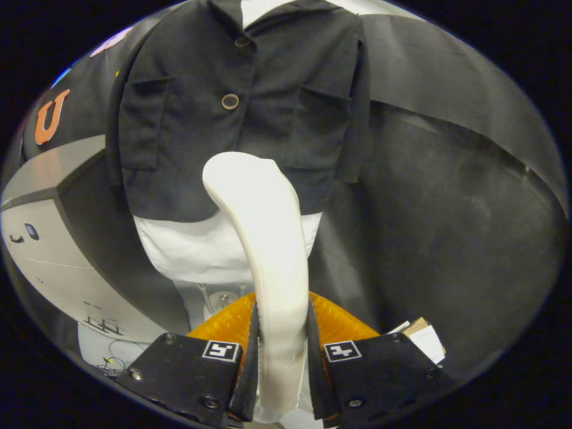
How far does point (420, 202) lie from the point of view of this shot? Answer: about 31.2 cm
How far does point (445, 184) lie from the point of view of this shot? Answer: about 26.8 cm
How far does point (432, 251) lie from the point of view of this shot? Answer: about 30.6 cm
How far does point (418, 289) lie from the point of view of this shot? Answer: about 31.0 cm
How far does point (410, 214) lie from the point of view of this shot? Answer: about 33.2 cm
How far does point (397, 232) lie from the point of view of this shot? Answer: about 35.8 cm
